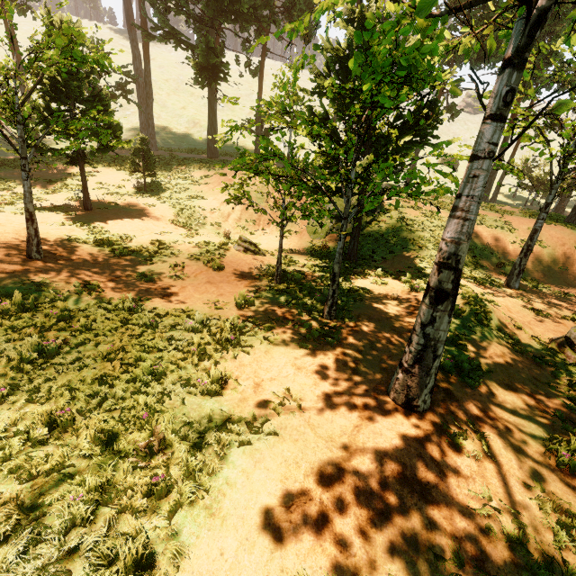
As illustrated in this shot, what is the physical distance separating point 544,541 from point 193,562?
4.73m

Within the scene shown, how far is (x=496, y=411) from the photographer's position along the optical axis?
6.29 meters

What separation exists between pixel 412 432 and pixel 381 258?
13.0 metres

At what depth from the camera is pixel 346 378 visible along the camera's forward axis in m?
6.53

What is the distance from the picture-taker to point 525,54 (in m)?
3.98

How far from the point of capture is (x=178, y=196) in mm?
20125

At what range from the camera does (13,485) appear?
11.6 feet

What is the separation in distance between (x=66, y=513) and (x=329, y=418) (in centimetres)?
388

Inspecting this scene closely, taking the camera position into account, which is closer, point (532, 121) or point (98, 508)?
point (98, 508)

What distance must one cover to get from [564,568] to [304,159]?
1028cm

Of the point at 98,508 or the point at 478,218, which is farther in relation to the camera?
the point at 478,218

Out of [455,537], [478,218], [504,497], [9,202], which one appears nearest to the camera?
[455,537]

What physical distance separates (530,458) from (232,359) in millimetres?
6109

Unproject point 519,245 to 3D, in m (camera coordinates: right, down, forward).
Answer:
(15.79, -2.91, 19.62)

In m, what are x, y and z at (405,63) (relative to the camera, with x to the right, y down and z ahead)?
(1.80, -3.44, 4.41)

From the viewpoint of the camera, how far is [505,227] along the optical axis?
20641mm

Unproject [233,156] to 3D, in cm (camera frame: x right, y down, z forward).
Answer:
(-623, -1509, 3297)

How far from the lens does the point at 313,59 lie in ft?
26.8

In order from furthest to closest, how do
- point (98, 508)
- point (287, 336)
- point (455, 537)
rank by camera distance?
point (287, 336), point (455, 537), point (98, 508)

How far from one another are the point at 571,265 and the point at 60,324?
26929 mm

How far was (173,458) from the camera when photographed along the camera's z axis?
4184 millimetres

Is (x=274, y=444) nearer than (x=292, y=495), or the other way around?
(x=292, y=495)

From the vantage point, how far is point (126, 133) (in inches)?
1452
